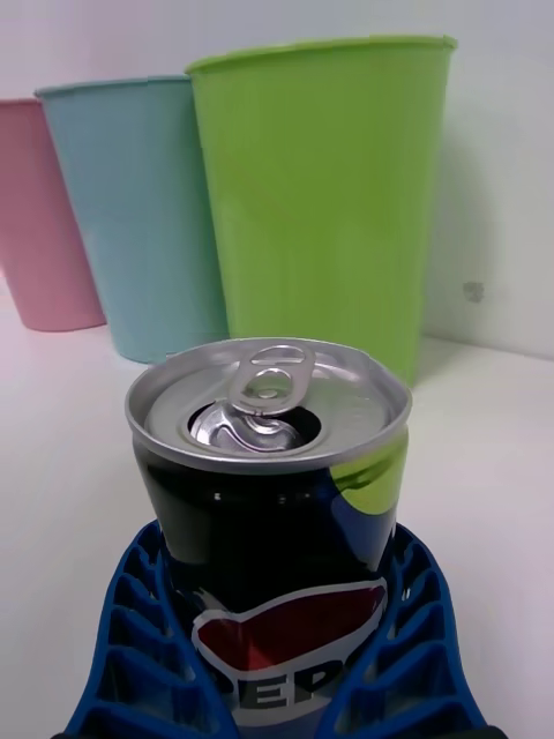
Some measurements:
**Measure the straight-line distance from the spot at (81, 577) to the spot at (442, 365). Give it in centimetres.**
30.4 centimetres.

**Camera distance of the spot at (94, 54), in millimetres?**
498 millimetres.

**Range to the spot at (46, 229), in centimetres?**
44.4 centimetres.

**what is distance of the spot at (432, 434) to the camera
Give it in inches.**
11.9 inches.

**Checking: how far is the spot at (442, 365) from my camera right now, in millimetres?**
380 millimetres.

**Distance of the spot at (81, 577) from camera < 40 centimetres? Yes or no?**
Yes.

